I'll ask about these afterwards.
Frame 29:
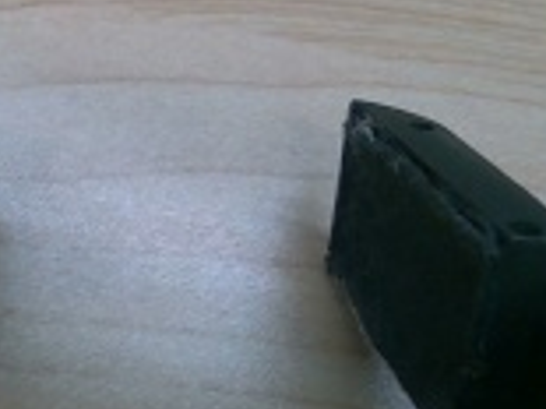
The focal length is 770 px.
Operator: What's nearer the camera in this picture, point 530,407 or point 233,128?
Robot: point 530,407
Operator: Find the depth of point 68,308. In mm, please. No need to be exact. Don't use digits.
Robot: one hundred two millimetres
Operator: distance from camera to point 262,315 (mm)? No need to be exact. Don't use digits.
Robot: one hundred nine millimetres
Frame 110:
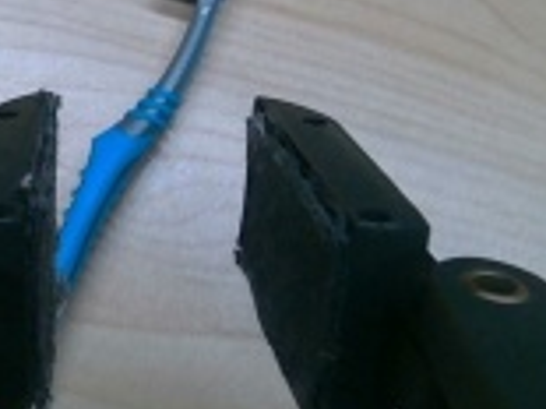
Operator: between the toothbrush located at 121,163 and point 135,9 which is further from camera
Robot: point 135,9
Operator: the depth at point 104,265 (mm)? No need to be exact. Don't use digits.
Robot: one hundred sixty-two millimetres
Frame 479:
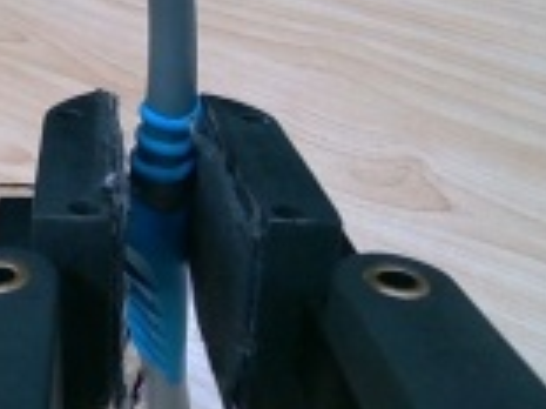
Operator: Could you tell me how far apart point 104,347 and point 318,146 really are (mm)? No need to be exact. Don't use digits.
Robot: two hundred forty-nine millimetres
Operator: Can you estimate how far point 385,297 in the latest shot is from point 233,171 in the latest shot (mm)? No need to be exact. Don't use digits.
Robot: twenty-two millimetres
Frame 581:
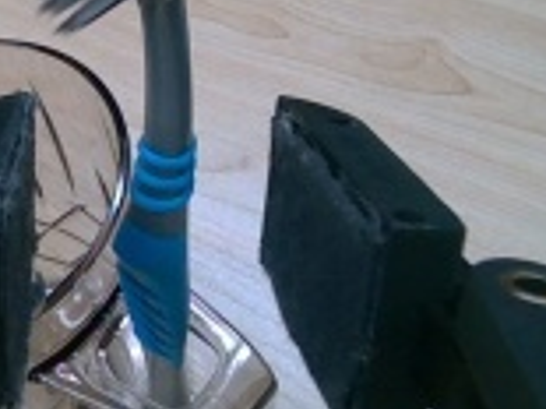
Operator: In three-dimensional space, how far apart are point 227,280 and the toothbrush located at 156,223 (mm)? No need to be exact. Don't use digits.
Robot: one hundred forty-seven millimetres
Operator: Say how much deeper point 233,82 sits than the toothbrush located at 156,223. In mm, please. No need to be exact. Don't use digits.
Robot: one hundred ninety millimetres
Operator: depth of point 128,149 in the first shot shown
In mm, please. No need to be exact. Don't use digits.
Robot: one hundred fourteen millimetres
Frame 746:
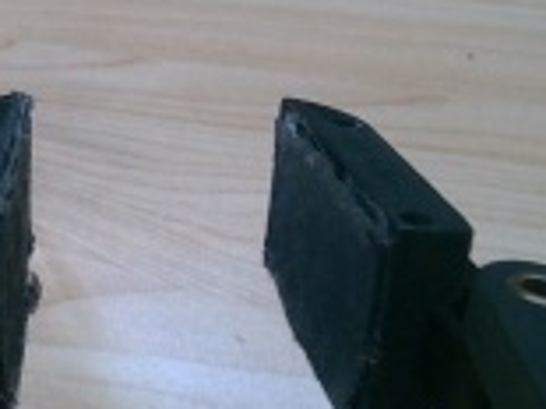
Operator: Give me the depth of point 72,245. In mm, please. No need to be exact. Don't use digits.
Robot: two hundred forty-five millimetres
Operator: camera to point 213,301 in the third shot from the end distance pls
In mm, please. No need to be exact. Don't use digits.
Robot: ninety-three millimetres
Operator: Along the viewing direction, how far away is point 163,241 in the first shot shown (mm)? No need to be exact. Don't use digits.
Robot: one hundred nine millimetres
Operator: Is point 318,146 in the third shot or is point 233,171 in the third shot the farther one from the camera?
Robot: point 318,146 in the third shot
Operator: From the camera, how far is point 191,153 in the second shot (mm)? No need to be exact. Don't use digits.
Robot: one hundred seventy-four millimetres
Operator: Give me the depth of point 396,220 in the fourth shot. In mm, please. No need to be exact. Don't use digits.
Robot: eighty millimetres
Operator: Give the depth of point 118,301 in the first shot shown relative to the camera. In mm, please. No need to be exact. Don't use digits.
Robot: one hundred four millimetres
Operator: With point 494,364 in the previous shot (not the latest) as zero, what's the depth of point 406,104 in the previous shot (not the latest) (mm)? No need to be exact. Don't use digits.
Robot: one hundred ninety-eight millimetres
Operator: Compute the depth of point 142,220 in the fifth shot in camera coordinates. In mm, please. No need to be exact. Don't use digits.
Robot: two hundred forty-nine millimetres
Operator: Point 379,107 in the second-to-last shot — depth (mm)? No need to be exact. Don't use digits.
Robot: two hundred seventy millimetres
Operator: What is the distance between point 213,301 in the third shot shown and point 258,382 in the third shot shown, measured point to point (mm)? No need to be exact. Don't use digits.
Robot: twelve millimetres
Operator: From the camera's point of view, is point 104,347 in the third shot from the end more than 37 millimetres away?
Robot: yes
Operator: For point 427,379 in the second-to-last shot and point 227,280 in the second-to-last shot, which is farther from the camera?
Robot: point 227,280 in the second-to-last shot
